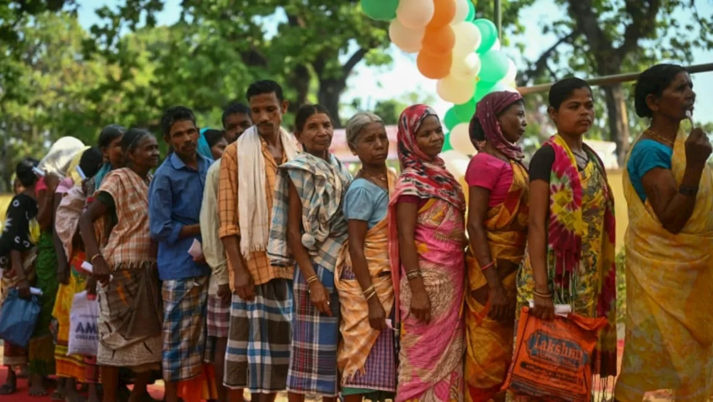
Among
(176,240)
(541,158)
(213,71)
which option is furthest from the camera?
(213,71)

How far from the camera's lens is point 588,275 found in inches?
181

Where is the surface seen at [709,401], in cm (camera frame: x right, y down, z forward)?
(211, 119, 558)

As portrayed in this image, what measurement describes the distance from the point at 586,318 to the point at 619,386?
15.6 inches

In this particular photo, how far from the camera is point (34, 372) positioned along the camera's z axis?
308 inches

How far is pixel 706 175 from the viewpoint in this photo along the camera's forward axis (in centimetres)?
455

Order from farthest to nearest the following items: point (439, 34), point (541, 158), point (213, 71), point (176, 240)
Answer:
1. point (213, 71)
2. point (439, 34)
3. point (176, 240)
4. point (541, 158)

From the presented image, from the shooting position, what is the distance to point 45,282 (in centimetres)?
791

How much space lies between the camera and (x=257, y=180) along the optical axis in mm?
5555

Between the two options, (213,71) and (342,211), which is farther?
(213,71)

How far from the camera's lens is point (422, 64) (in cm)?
800

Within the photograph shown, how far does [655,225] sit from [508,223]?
0.72 m

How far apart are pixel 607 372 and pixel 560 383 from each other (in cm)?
46

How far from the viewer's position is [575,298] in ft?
15.0

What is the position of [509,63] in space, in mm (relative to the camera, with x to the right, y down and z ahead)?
(1410, -1259, 8594)

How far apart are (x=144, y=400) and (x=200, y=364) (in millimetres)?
881

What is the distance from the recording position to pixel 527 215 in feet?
15.9

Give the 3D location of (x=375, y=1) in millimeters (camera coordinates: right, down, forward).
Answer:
(154, -1602, 7512)

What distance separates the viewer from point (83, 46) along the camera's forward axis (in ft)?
54.9

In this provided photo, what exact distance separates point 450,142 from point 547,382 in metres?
4.52

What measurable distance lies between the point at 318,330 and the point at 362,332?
0.27 m

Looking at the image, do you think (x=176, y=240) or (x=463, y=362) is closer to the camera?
(x=463, y=362)

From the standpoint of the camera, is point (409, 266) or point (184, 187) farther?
point (184, 187)
